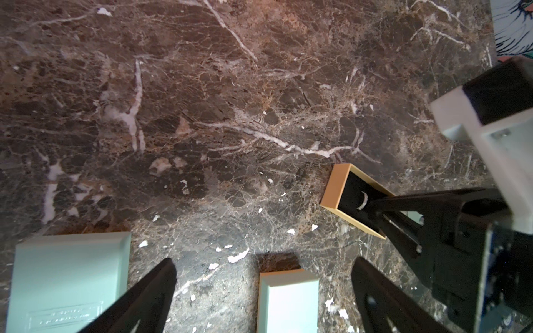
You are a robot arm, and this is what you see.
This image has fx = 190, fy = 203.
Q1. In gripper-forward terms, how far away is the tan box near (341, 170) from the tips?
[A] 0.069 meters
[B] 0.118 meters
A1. [B] 0.118 meters

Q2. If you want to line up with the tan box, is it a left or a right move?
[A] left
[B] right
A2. [B] right

